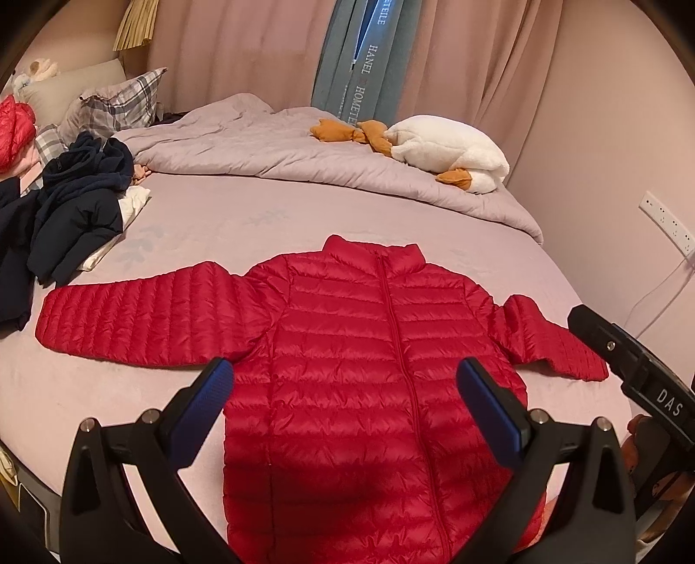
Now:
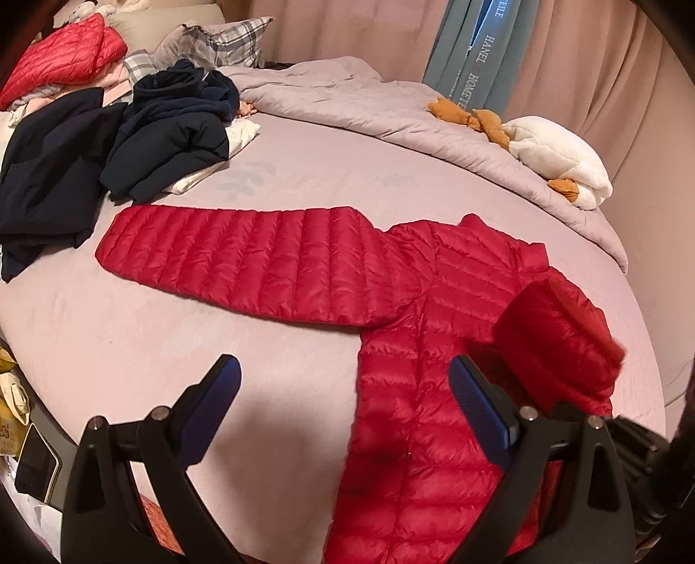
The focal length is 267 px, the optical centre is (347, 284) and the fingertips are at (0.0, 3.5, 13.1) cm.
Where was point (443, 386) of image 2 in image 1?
[295, 402]
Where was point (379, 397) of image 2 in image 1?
[238, 418]
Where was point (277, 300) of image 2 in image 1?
[158, 352]
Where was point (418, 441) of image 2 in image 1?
[275, 451]
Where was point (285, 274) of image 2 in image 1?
[161, 330]
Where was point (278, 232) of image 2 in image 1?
[156, 295]
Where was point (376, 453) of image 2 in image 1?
[244, 463]
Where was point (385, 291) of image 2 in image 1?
[235, 330]
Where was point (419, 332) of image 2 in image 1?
[271, 358]
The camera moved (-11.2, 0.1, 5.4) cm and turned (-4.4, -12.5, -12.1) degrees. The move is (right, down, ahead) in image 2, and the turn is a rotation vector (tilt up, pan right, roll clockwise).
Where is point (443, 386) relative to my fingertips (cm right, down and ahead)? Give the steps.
Match in image 1: (295, 402)
Lens distortion: too large to triangulate
Depth by eye ≈ 22.6 cm
Right of the camera ≈ 9.0 cm
Down from the camera ≈ 9.5 cm
Offset = (right, down, depth) − fingertips = (9.0, 9.5, 22.6) − (0.0, 3.5, 13.1) = (9.0, 6.0, 9.5) cm
Between the fingers? no
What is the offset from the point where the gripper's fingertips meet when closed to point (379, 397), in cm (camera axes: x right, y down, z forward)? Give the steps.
Match in image 1: (238, 418)
Lens distortion: too large to triangulate
Depth by eye ≈ 21.5 cm
Right of the camera ≈ 2.8 cm
Down from the camera ≈ 9.8 cm
Offset = (right, down, depth) − fingertips = (2.8, 9.8, 21.5) − (0.0, 3.5, 13.1) = (2.8, 6.3, 8.4) cm
Between the fingers? no
